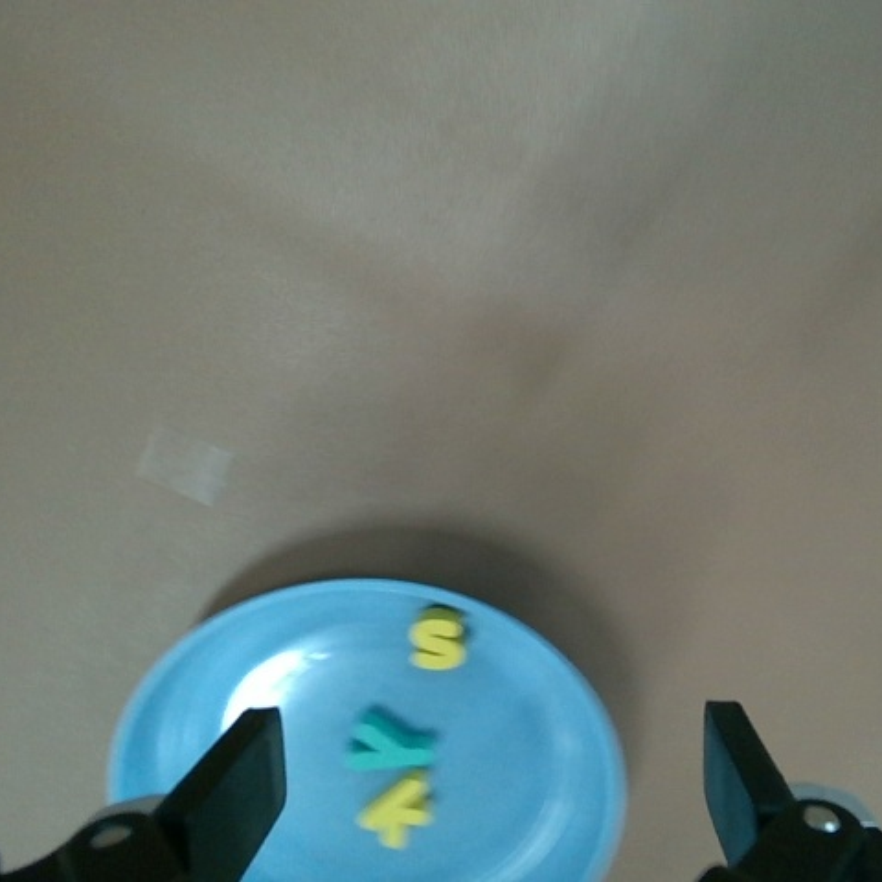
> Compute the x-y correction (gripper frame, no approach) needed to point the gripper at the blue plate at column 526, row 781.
right by 0.3 cm, down by 9.2 cm
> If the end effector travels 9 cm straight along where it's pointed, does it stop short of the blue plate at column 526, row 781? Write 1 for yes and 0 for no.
1
